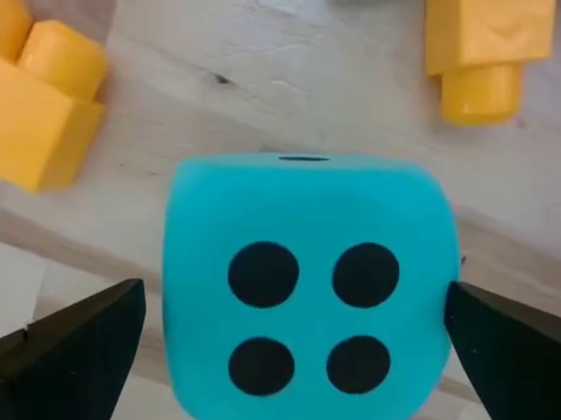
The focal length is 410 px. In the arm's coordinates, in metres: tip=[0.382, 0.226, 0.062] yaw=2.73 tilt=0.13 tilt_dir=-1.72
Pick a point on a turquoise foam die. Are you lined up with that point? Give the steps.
Turquoise foam die: pixel (303, 295)
Where the gripper would land: (298, 297)
Offset right in the image ~ 0.001 m
Offset up in the image ~ 0.004 m
Image right, in the arm's axes = (cos(yaw), sin(yaw)) = (cos(2.73), sin(2.73)) = (-0.916, 0.400)
Image up, in the arm's axes = (-sin(yaw), cos(yaw)) = (-0.400, -0.916)
Move = offset right * image right + offset up * image up = 0.001 * (-0.916, 0.400) + 0.004 * (-0.400, -0.916) = (-0.003, -0.003) m
Goal = tip + move = (0.382, 0.226) + (-0.003, -0.003) = (0.379, 0.223) m
Distance to move = sqrt((-0.003)**2 + (-0.003)**2) = 0.004 m
Lined up (within 0.02 m)? 0.004 < 0.02, so yes
